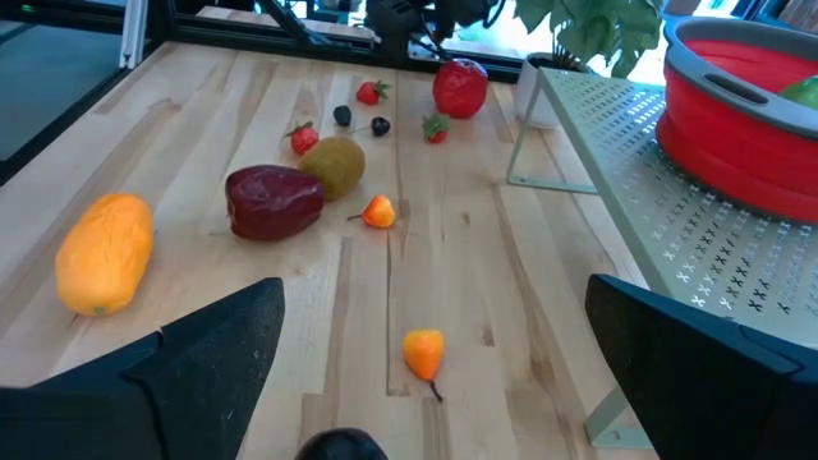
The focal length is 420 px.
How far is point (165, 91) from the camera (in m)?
0.546
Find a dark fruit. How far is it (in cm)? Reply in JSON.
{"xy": [381, 125], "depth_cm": 53.0}
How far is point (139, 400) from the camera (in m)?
0.057
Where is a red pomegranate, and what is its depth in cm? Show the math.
Position in the image: (462, 81)
Edges: (460, 59), (460, 118)
Size in pixels = 118 - 59 = 59 px
Real size ≈ 8.0 cm
Depth = focal length · real size / size in pixels = 420 · 8.0 / 59 = 56.9 cm
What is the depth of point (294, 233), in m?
0.379
